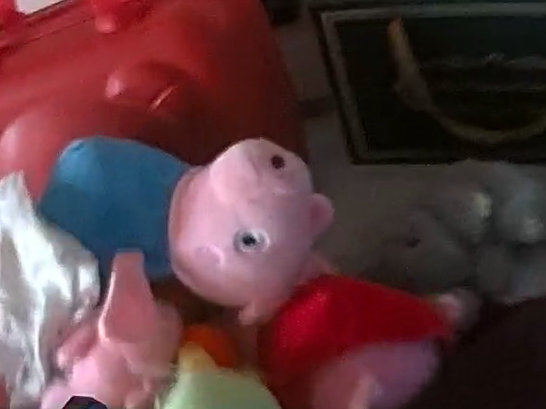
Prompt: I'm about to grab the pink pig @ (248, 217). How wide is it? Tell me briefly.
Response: Around 9.3 centimetres across.

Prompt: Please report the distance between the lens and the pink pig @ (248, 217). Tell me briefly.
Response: Depth: 29.4 centimetres.

